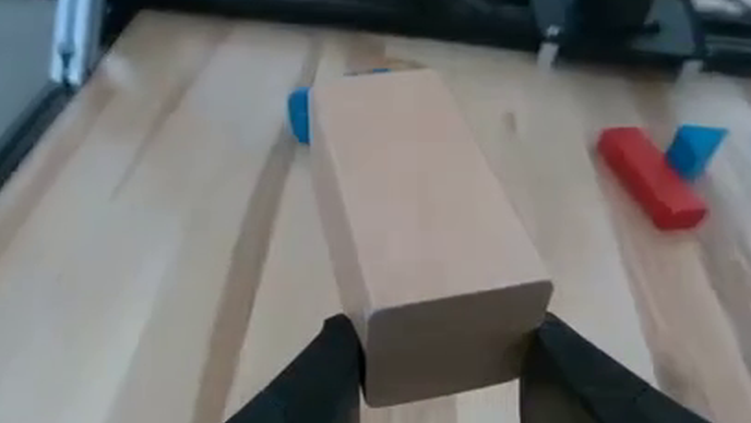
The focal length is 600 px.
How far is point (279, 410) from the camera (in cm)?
6.9
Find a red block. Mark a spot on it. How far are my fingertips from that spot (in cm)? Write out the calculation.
Where the fingertips would meet: at (424, 344), depth ≈ 10.9 cm
Red block: at (676, 207), depth ≈ 31.6 cm
Forward = object depth − fingertip depth = 31.6 − 10.9 = 20.7 cm
Right of the fingertips ≈ 15.4 cm
Down from the fingertips ≈ -3.7 cm
Distance = √(forward² + right² + down²) = √(20.7² + 15.4² + (-3.7)²) = 26.1 cm
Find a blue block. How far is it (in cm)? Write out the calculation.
Position in the image: (696, 143)
Edge pixels: (677, 172), (704, 128)
Size in the image = √((704 − 677)² + (172 − 128)²) = 52 px
Real size ≈ 2.9 cm
Depth = focal length × real size / size in the image = 600 × 2.9 / 52 = 33.5 cm
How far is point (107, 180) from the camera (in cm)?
31.6
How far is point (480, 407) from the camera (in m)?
0.240
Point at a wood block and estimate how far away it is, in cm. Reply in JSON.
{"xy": [441, 276], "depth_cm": 8.9}
